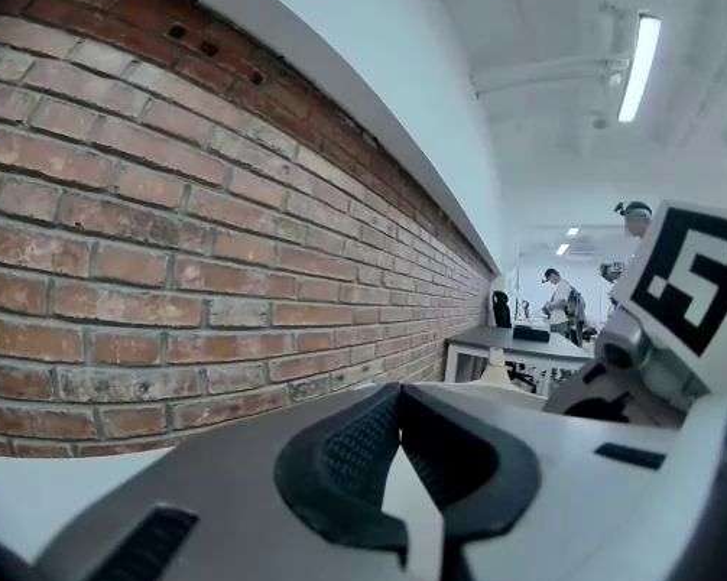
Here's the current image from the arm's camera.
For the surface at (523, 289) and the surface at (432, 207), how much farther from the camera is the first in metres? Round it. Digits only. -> 2.8
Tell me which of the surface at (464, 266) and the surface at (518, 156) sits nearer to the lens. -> surface at (464, 266)
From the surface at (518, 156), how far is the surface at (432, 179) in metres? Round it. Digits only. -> 3.0
